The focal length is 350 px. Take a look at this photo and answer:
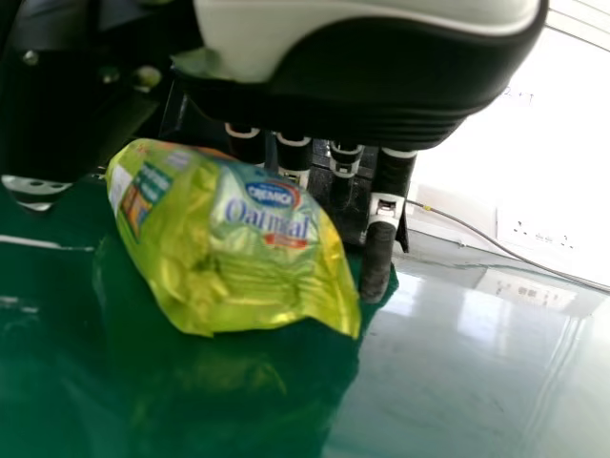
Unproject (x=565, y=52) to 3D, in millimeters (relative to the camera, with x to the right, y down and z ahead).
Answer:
(616, -384, 672)

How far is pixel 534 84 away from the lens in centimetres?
69.4

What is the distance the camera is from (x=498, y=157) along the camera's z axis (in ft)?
2.353

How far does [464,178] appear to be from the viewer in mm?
733

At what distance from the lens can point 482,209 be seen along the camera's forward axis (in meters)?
0.722

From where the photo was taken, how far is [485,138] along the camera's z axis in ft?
2.369

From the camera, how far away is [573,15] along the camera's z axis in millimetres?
652

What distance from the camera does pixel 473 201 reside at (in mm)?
728

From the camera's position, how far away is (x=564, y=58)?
2.211 feet

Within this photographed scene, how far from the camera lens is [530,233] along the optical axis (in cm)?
69.4

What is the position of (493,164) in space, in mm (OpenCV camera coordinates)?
(394, -94, 720)
